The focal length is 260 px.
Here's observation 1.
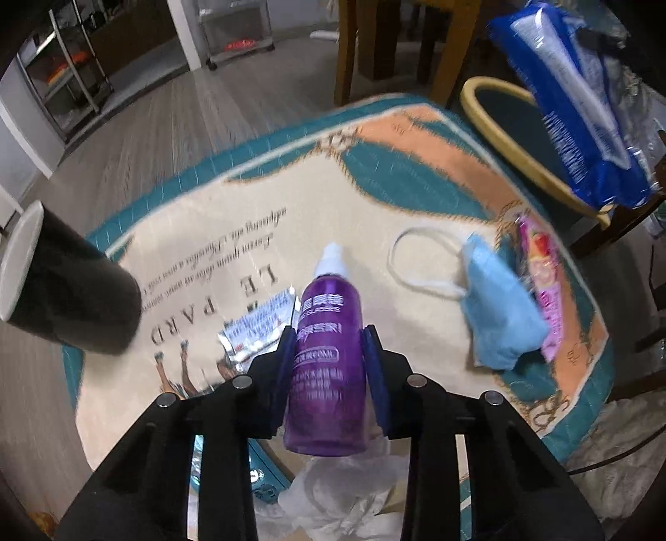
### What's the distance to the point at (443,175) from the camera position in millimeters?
203 mm.

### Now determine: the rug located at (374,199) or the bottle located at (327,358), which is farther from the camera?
The rug.

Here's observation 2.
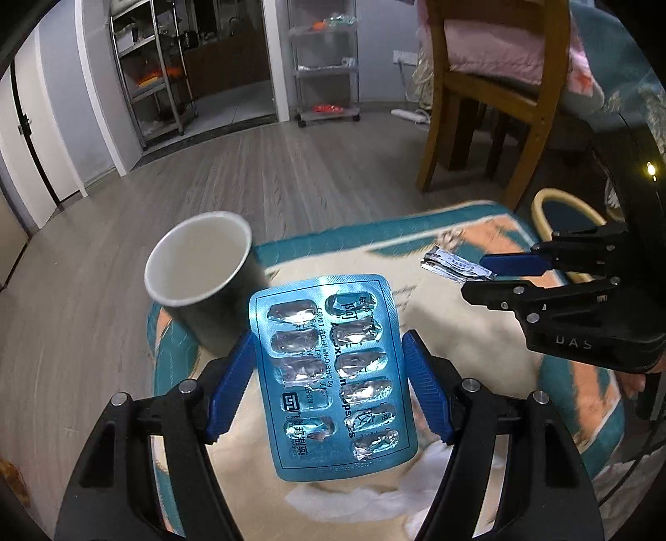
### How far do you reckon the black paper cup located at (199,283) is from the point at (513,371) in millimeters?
294 mm.

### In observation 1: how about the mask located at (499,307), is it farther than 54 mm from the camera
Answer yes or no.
Yes.

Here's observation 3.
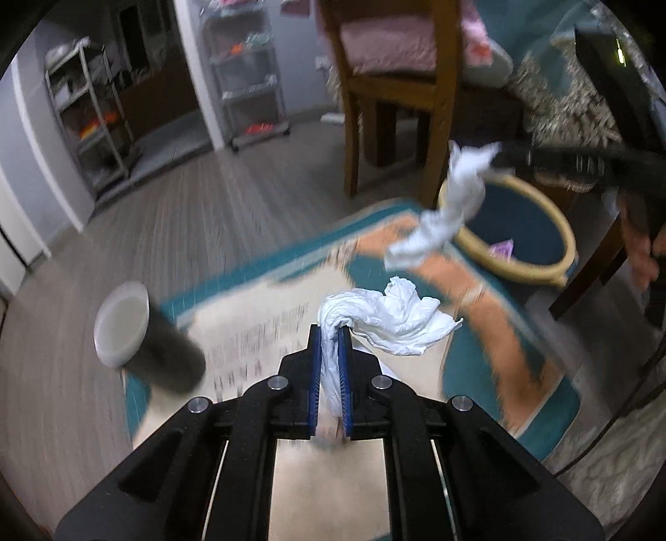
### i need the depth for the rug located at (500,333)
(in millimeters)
246 mm.

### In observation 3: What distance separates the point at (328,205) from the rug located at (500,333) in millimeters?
668 mm.

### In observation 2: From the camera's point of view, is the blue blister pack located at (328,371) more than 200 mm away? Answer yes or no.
No.

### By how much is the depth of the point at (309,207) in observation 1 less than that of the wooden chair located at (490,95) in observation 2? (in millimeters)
175 mm.

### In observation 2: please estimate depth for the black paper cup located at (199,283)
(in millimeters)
183 mm.

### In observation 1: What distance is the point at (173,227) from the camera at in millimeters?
189 mm.

